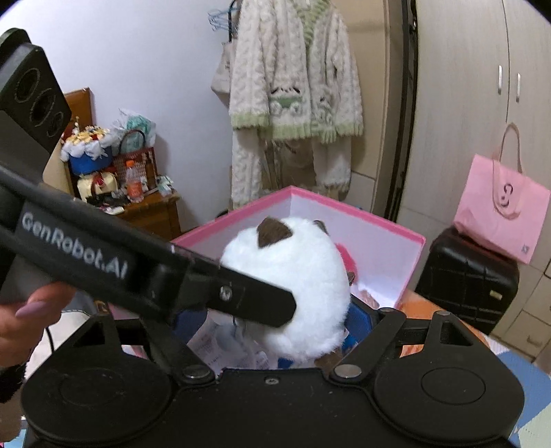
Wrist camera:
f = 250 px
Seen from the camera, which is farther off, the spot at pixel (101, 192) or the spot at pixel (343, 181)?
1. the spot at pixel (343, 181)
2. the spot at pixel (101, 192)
1

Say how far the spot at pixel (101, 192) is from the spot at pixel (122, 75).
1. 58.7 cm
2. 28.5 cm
1

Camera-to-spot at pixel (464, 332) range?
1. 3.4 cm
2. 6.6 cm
2

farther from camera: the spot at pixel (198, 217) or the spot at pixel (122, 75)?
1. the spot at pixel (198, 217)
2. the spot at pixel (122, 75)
1

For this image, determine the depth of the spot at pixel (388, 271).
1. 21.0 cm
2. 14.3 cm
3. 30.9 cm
3

